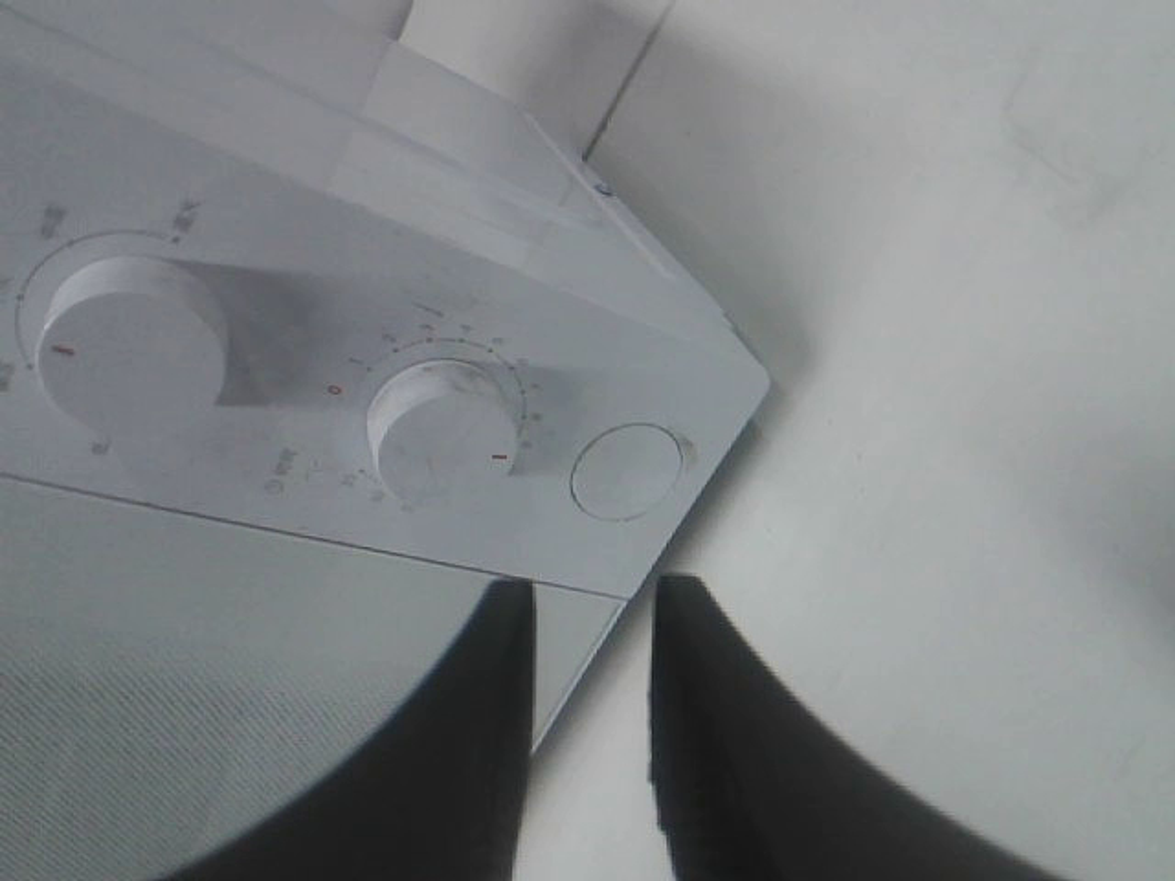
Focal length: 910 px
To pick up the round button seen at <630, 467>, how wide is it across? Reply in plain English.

Approximately 3.5 centimeters.

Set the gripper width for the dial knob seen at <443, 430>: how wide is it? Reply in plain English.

roughly 3.6 centimeters

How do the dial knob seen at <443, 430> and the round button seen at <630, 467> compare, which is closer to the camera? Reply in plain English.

The dial knob is nearer the lens.

